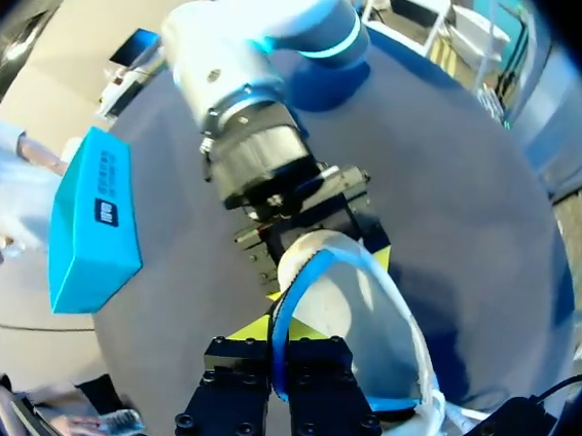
Q: If you stretched a string from the spot at x=362, y=183 straight to the spot at x=310, y=47, how long would it be? Round it. Use a full sentence.
A: In the real scene, the spot at x=362, y=183 and the spot at x=310, y=47 are separated by 17 cm, point to point.
Q: How far away from the viewer does the spot at x=231, y=304 sit? Round it. Use a full sentence.
A: The estimated depth of the spot at x=231, y=304 from the camera is 25 cm.
Q: Camera distance of the spot at x=102, y=184? Round it. Use a full sentence.
A: From the lens, the spot at x=102, y=184 is about 31 cm away.
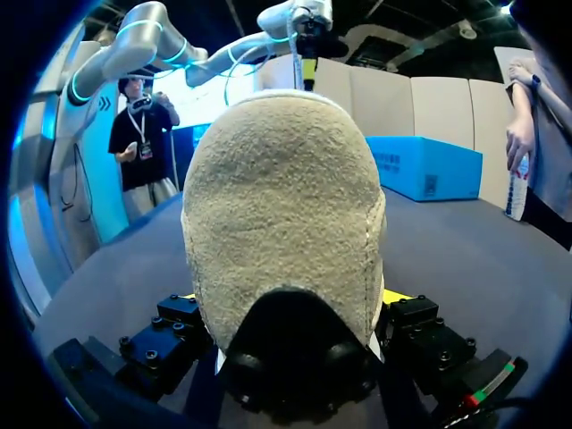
Q: If you stretched a string from the spot at x=363, y=88 straight to the spot at x=265, y=106, how long would it be? Round it. Use a full sentence.
A: In the real scene, the spot at x=363, y=88 and the spot at x=265, y=106 are separated by 231 cm, point to point.
Q: How far away from the viewer does the spot at x=368, y=235 sit? Round it. Use a full sentence.
A: The estimated depth of the spot at x=368, y=235 from the camera is 5 cm.
Q: Camera distance of the spot at x=432, y=222? Round it. Use a full sentence.
A: From the lens, the spot at x=432, y=222 is about 25 cm away.
